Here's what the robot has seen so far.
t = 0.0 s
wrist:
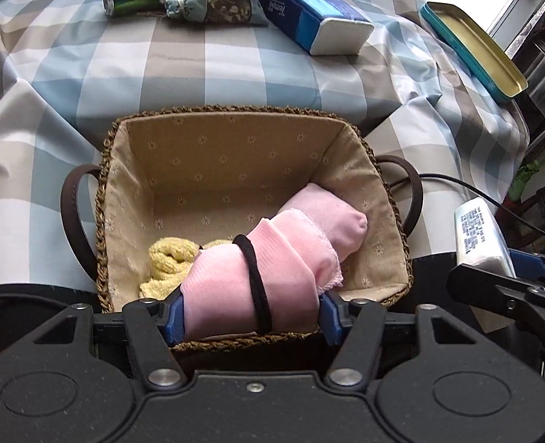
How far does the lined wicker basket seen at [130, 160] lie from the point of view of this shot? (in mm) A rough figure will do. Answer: approx. 240 millimetres
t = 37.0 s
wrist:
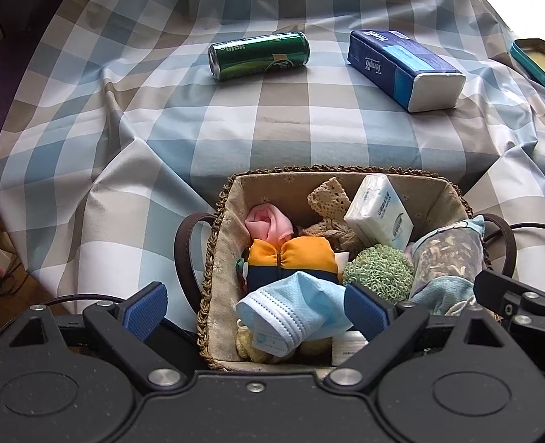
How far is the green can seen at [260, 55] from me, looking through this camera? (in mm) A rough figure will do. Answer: approx. 389 millimetres
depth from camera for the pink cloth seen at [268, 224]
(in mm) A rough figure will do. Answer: approx. 291 millimetres
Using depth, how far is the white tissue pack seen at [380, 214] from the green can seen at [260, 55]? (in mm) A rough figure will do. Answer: approx. 286 millimetres
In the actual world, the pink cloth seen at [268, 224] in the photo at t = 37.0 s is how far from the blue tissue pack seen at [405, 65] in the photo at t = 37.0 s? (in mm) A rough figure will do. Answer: approx. 261 millimetres
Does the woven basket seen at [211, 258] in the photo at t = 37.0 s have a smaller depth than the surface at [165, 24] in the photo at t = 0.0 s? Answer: yes
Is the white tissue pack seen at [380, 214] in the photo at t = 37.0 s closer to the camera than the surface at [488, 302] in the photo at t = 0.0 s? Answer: no
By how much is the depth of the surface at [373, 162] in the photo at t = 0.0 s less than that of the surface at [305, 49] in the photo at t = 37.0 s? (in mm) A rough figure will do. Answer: 120 millimetres
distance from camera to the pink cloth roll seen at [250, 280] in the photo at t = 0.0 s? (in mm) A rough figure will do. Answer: approx. 123 millimetres
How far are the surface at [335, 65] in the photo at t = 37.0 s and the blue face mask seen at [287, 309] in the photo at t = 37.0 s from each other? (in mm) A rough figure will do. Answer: approx. 403 millimetres
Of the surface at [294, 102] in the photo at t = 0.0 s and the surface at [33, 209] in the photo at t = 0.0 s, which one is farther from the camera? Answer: the surface at [294, 102] in the photo at t = 0.0 s
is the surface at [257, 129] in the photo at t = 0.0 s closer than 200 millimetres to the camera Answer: no
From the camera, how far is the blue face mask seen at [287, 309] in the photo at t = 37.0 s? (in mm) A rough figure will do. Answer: approx. 186 millimetres
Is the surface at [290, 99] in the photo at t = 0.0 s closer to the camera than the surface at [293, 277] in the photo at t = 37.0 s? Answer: no
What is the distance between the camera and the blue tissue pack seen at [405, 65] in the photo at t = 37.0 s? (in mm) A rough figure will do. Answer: approx. 323 millimetres
